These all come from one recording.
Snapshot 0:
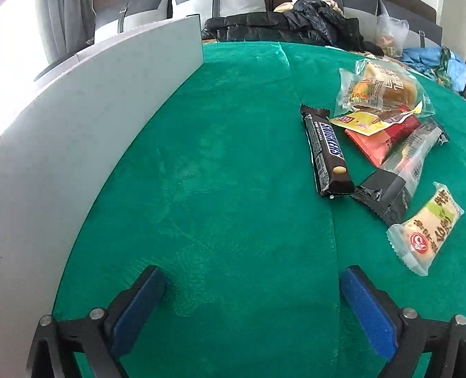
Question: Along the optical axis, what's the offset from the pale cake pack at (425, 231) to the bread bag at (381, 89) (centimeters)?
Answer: approx. 8.7 centimeters

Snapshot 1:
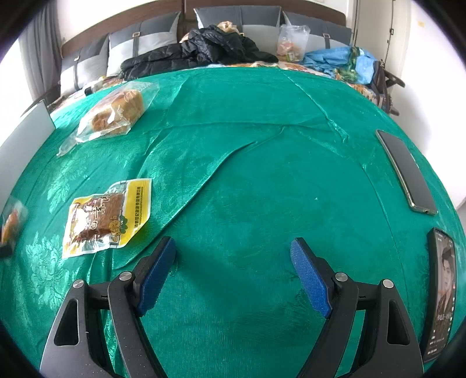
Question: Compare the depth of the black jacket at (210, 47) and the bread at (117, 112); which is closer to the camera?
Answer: the bread

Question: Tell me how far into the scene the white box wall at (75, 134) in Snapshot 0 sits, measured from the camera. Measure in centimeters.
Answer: approx. 11.8 centimeters

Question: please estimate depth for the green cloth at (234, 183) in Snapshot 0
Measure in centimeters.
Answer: approx. 14.9 centimeters

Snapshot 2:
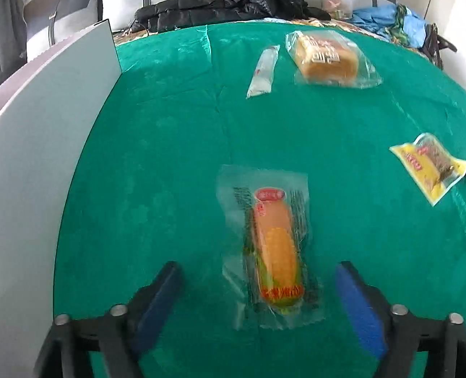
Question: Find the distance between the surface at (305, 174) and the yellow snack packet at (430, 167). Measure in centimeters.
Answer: approx. 13.6 centimeters

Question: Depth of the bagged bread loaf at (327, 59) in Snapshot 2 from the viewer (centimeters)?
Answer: approx. 20.2 centimeters

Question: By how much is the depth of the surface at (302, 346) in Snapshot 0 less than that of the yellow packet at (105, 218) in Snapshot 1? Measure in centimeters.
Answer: 4.1 centimeters

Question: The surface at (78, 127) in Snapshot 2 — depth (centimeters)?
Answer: approx. 17.7 centimeters

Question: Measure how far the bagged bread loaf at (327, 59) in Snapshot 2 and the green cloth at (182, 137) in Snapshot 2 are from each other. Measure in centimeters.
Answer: approx. 17.8 centimeters

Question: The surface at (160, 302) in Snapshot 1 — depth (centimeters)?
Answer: approx. 9.1 centimeters

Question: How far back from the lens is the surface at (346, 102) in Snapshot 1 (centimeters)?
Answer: approx. 28.5 centimeters

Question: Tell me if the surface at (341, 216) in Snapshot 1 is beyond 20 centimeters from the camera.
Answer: nope

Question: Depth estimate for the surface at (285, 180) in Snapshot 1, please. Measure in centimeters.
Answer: approx. 15.0 centimeters

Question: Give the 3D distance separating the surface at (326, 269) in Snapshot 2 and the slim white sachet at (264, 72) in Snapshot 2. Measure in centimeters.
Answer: approx. 22.4 centimeters

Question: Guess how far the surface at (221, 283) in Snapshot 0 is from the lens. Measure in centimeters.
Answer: approx. 10.6 centimeters

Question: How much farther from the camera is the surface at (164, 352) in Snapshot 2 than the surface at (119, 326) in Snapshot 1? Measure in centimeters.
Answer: 5.5 centimeters

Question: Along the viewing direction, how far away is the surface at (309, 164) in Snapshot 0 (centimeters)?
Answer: approx. 15.7 centimeters

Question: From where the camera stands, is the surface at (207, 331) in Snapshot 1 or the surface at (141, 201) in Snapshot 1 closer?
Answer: the surface at (207, 331) in Snapshot 1

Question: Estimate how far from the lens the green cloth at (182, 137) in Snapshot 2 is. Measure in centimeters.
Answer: approx. 18.4 centimeters

